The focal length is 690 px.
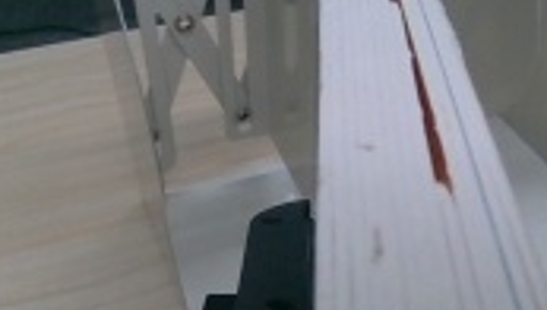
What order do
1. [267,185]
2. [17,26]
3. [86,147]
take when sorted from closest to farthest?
[267,185]
[86,147]
[17,26]

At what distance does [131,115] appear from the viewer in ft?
1.12

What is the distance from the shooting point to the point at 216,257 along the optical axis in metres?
0.33

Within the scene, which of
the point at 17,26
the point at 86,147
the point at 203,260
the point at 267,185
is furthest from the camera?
the point at 17,26

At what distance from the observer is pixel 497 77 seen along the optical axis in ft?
0.94

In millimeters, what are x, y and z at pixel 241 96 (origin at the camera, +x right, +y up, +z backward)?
(-16, 29, -358)

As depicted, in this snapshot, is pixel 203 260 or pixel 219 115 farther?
pixel 219 115

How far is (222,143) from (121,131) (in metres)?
0.06

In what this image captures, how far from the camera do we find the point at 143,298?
316 mm

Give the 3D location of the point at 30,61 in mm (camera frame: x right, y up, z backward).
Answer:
(-164, 62, -480)

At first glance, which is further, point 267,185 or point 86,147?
point 86,147

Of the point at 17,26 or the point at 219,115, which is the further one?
the point at 17,26

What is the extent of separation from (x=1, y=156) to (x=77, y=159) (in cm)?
4.4

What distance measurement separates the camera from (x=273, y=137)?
36.9 centimetres

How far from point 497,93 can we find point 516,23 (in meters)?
0.03

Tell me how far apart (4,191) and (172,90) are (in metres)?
0.11

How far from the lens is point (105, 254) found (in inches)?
13.36

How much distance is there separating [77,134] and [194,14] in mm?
134

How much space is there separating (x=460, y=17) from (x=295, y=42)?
0.07 metres

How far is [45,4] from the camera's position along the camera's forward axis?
1.84 m

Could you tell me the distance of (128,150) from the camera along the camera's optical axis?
404mm

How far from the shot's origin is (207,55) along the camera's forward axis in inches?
13.29

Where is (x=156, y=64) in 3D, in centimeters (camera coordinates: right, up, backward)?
(-5.5, 4.2, -33.3)
